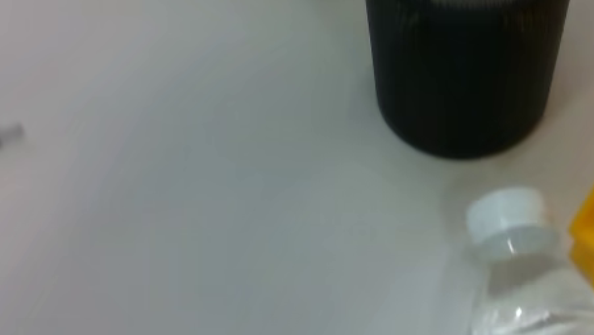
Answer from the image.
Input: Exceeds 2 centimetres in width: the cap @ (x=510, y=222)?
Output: yes
